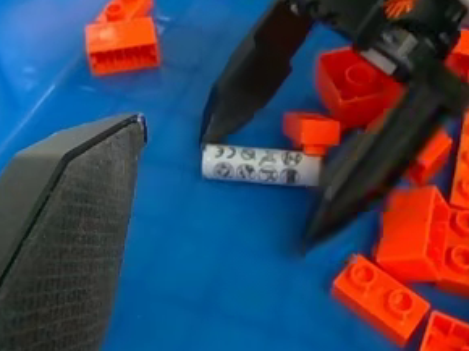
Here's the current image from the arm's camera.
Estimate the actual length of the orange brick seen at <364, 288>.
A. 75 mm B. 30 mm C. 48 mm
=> B.
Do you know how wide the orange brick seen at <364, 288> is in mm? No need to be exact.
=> 16 mm
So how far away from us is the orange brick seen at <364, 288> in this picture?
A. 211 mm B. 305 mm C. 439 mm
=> A.
